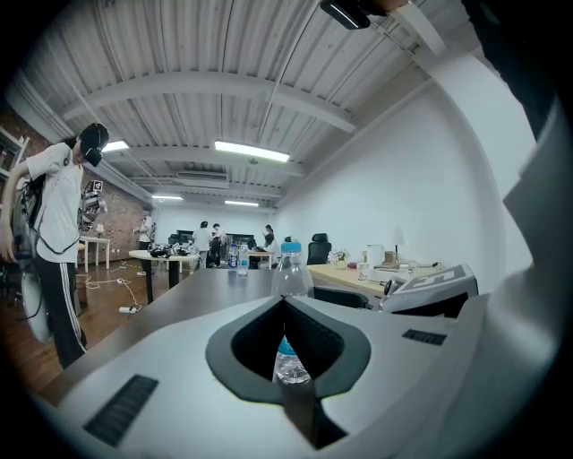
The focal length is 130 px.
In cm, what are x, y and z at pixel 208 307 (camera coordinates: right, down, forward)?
(-26.9, 28.2, 39.8)

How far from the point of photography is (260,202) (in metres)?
5.319

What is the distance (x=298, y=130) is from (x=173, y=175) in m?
3.801

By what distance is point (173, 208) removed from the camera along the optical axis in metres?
4.262

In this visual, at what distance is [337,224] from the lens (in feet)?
7.984

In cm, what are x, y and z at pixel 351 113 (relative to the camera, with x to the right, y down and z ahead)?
(112.1, -191.5, 173.6)

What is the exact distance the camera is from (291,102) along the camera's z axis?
139.7 cm

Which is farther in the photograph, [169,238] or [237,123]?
[169,238]

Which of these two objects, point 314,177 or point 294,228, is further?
point 294,228

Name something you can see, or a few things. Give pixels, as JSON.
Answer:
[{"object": "bottle", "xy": [291, 268]}]

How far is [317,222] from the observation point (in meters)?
3.059

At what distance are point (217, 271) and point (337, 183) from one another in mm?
2442

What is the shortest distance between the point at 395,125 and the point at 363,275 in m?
2.018

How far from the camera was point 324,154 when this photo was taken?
2617 mm

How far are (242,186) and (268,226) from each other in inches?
68.00

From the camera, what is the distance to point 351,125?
1674mm

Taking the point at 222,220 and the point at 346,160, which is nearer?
the point at 346,160

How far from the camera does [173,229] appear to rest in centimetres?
425.2
